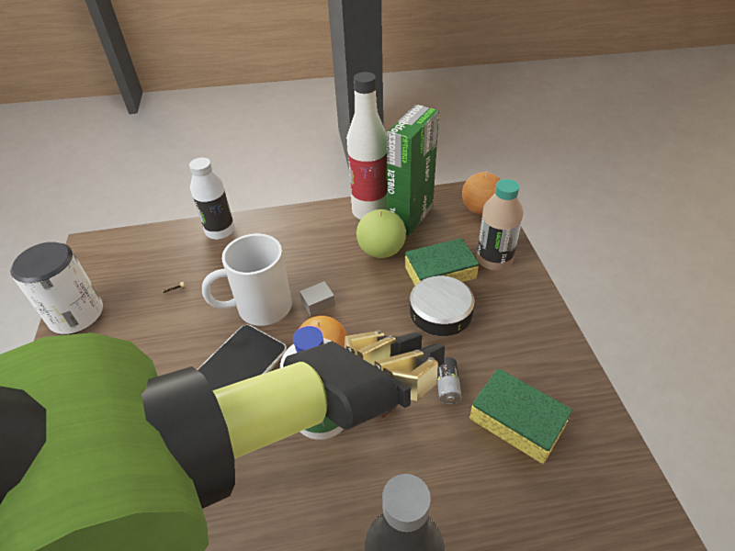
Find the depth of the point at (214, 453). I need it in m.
0.288 m
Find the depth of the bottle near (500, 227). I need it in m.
0.736 m
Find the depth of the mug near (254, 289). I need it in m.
0.685 m
